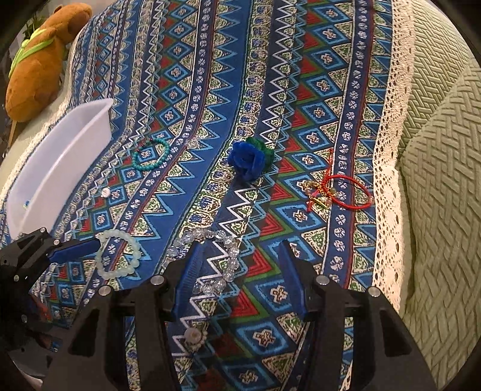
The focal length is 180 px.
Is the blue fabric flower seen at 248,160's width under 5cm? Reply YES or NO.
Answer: YES
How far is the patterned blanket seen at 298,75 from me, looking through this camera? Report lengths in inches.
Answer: The patterned blanket seen at 298,75 sits about 7in away.
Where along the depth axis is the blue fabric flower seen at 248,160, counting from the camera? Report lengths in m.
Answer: That's 0.16m.
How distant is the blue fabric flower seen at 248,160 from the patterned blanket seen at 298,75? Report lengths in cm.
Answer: I'd say 13cm.
